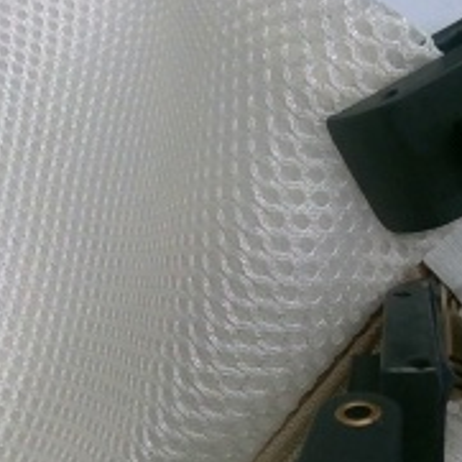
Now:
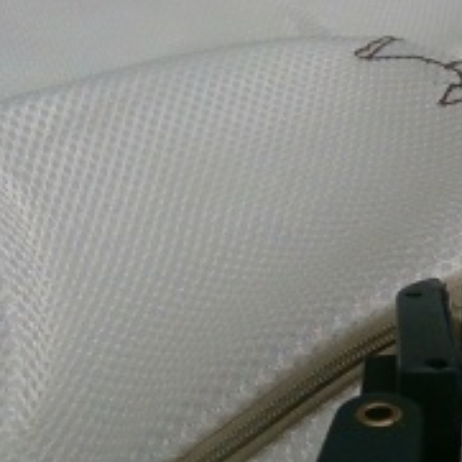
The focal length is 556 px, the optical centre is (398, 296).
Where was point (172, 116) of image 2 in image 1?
out of view
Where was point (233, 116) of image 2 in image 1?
out of view
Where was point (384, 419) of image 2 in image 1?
on the gripper
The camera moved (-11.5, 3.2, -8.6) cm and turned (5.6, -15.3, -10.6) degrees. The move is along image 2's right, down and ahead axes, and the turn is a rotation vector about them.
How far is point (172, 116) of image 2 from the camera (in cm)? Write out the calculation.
In image 1: out of view, so can't triangulate
Depth by eye ≈ 19.5 cm
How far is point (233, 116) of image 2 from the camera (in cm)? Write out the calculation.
In image 1: out of view, so can't triangulate
Depth by eye ≈ 19.7 cm
